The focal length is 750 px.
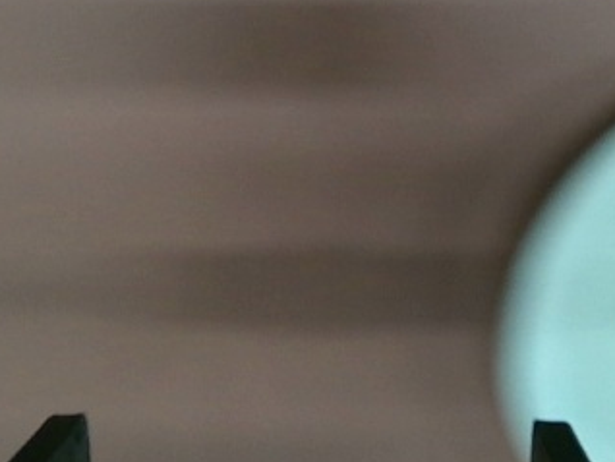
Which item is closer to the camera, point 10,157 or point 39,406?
point 10,157

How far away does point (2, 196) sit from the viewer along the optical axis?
0.873 feet

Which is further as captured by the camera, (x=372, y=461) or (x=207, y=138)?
(x=372, y=461)

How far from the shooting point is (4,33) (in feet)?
0.80

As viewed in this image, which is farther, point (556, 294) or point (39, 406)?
point (39, 406)

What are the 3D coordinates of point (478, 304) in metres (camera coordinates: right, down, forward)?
(0.061, 0.026, 0.267)

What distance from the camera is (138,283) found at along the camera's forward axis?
275 mm

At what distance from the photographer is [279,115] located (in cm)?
24.7

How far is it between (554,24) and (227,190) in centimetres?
12.1

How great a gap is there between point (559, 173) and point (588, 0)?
5.7 cm

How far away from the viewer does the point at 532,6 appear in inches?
8.95

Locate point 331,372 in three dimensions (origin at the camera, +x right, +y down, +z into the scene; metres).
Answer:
(0.009, 0.052, 0.282)

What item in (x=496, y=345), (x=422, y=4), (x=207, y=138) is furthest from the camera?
(x=496, y=345)

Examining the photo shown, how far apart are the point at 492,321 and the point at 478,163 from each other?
60 mm

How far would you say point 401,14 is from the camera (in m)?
0.23

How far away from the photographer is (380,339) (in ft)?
0.90

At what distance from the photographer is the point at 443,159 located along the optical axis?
24.8 centimetres

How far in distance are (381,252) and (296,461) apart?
0.09 meters

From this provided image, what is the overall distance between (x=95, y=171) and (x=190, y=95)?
43 mm

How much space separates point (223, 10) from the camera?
0.774 ft

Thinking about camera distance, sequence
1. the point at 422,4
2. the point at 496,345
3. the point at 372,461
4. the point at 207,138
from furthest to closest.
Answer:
the point at 372,461
the point at 496,345
the point at 207,138
the point at 422,4

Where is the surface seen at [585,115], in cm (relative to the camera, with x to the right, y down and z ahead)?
(9.2, -3.8, 23.9)

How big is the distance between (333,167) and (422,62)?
0.05m
